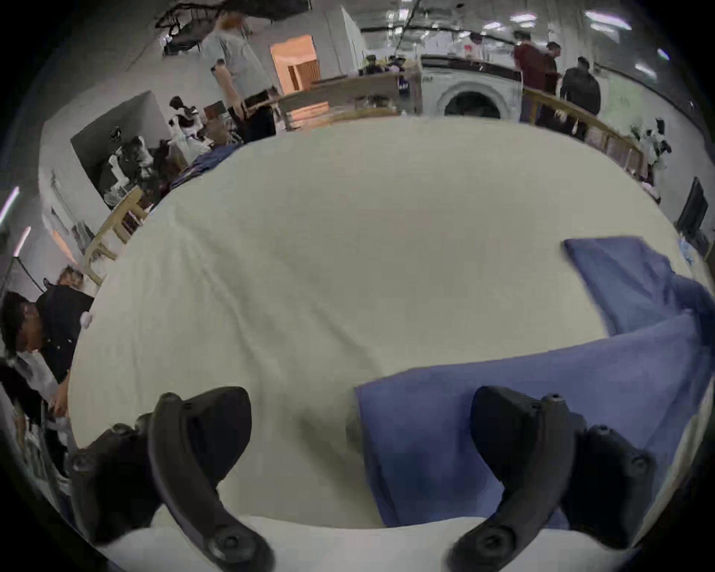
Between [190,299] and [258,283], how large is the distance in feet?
0.318

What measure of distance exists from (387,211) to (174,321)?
0.264 m

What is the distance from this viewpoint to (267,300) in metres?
0.168

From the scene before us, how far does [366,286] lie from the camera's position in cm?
16.1

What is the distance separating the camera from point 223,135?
8.729ft

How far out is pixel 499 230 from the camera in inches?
6.95

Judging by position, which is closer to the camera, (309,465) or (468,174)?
(309,465)

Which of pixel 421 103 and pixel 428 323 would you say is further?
pixel 421 103

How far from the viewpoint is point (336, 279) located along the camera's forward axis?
0.170m

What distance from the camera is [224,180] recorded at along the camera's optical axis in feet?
1.338

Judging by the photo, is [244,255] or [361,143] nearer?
[244,255]

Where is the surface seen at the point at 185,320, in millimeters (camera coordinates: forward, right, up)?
(172, -180, -35)

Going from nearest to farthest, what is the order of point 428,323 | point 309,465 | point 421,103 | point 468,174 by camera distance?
1. point 309,465
2. point 428,323
3. point 468,174
4. point 421,103

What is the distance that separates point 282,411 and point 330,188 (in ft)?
0.857

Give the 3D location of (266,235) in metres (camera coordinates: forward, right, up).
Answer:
(0.223, -0.104, 0.058)

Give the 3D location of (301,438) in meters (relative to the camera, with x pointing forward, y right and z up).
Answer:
(0.103, -0.033, -0.090)

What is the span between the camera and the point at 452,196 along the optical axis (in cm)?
21.9

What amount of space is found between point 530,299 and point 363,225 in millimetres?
166

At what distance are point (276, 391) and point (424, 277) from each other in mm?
134

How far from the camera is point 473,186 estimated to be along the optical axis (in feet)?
0.749

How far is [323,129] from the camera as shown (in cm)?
55.8

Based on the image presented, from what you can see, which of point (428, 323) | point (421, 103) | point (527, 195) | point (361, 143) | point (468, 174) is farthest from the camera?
point (421, 103)

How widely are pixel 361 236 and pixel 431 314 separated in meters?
0.099
